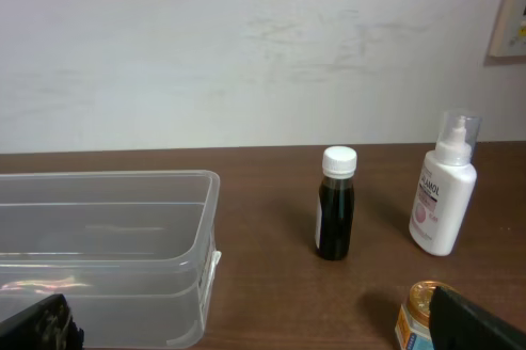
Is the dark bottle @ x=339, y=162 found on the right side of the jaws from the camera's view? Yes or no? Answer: yes
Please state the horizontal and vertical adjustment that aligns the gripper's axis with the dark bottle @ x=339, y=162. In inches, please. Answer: 3.6 in right / 1.5 in down
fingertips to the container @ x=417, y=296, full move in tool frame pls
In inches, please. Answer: 5.1 in right / 4.1 in down / 4.8 in forward
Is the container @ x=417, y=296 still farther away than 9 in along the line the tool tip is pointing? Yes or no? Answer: no
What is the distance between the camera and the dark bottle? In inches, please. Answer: 12.1 in
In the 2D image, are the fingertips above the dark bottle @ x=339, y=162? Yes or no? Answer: no
